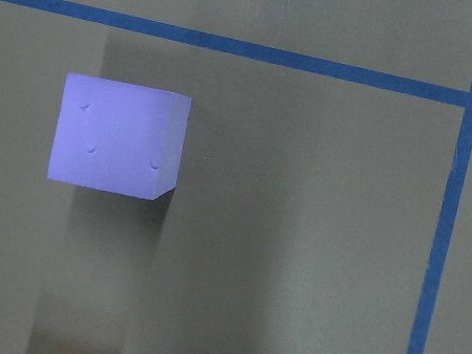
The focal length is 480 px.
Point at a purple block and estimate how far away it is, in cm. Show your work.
Location: (120, 130)
Edge pixels: (108, 191), (130, 84)
Apparent size = sqrt((130 - 108)^2 + (191 - 84)^2) = 109 px
Real size ≈ 5.9 cm
Distance from the camera = focal length * real size / apparent size = 480 * 5.9 / 109 = 26.0 cm
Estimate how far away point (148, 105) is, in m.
0.26
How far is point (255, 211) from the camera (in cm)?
31.8
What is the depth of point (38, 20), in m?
0.33
